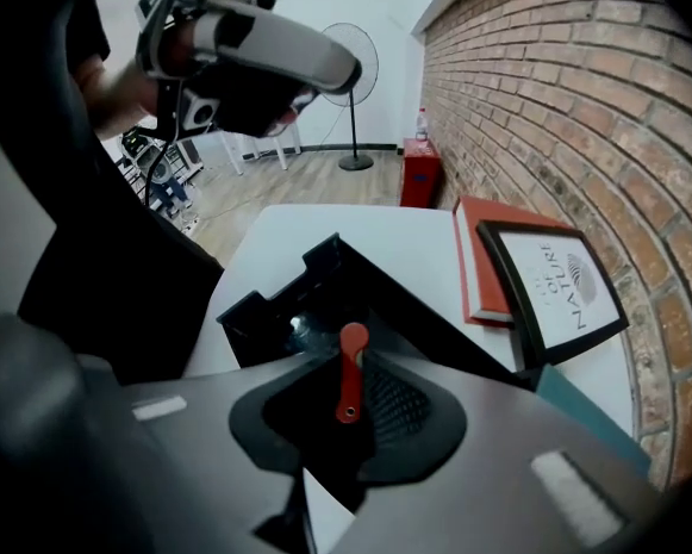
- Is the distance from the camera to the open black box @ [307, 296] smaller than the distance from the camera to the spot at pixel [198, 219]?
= Yep
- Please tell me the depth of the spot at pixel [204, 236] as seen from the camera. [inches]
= 59.2
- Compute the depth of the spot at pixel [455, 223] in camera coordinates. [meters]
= 0.223
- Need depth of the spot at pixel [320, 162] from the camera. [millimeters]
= 1994
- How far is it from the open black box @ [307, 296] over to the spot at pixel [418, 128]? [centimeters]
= 117.6
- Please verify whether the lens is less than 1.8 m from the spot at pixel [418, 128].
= Yep
